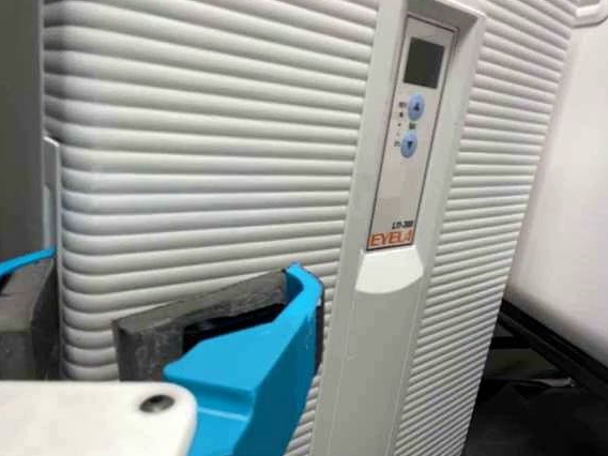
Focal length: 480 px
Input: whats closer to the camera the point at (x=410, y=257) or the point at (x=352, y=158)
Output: The point at (x=352, y=158).
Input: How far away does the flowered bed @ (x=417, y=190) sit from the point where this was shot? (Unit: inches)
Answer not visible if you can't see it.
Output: not visible
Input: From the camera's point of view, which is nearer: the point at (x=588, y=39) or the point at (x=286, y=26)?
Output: The point at (x=286, y=26).
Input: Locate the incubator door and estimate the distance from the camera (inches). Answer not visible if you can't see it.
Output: (x=211, y=169), 7.1 in
